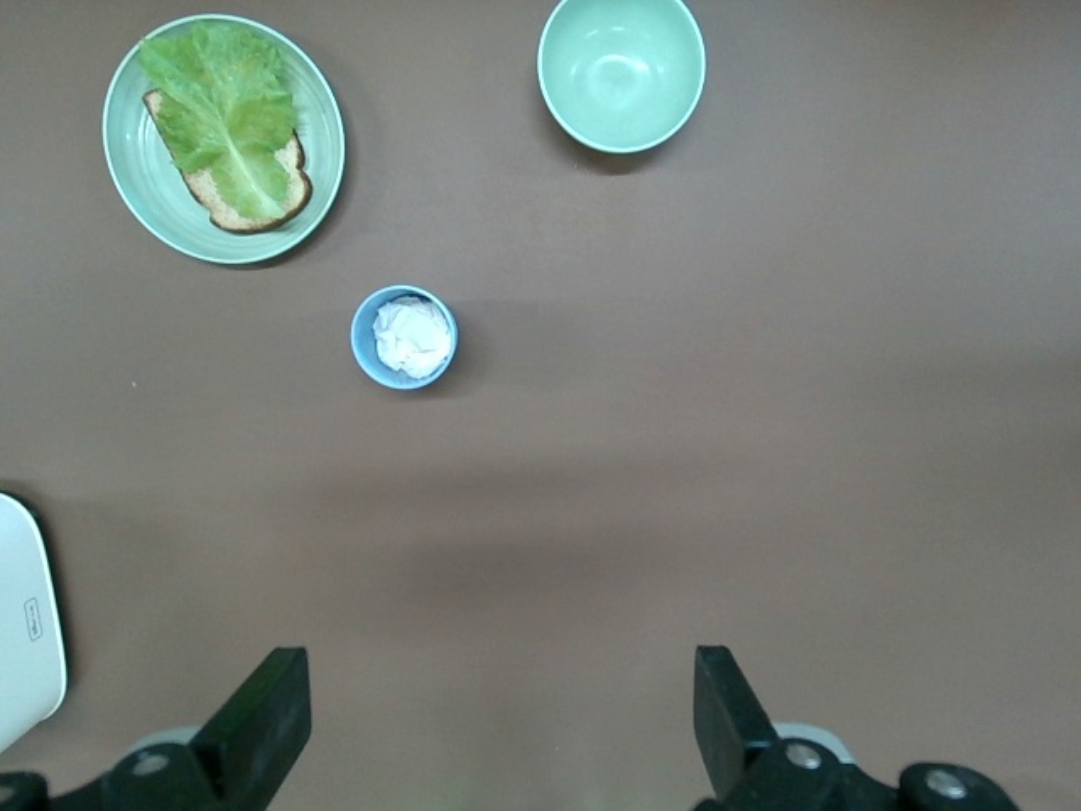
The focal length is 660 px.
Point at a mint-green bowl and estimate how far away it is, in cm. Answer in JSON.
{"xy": [620, 63], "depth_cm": 55.6}
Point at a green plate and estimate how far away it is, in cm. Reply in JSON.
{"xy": [147, 181], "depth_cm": 55.6}
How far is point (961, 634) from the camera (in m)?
0.66
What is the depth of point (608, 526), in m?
0.63
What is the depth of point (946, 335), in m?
0.61
